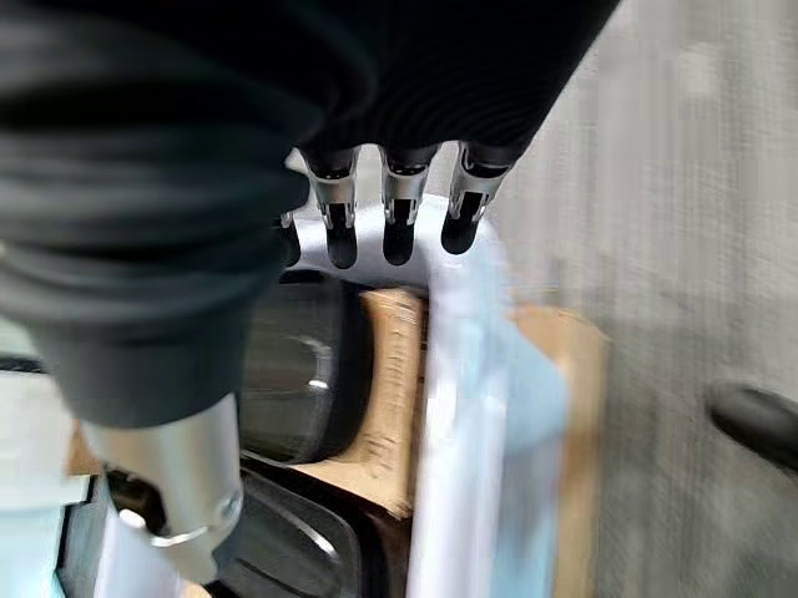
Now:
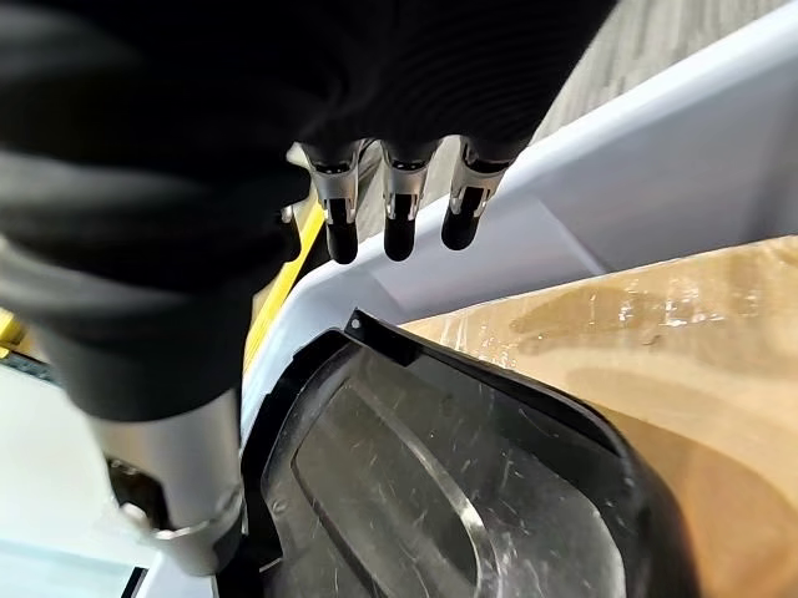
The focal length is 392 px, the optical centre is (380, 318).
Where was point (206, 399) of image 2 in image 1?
on the gripper
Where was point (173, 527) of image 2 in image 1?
on the gripper
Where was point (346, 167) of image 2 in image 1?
on the gripper
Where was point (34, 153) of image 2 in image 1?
on the gripper
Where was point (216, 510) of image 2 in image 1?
on the gripper
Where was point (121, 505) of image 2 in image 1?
on the gripper
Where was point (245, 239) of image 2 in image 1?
on the gripper
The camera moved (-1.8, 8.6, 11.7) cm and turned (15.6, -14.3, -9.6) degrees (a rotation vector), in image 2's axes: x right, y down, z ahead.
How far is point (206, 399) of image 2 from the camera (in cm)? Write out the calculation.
Same point in image 1: it moves with the camera, so can't triangulate
Depth ≈ 6.8 cm
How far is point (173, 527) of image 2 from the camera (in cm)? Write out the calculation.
Same point in image 1: it moves with the camera, so can't triangulate
Depth ≈ 7.9 cm
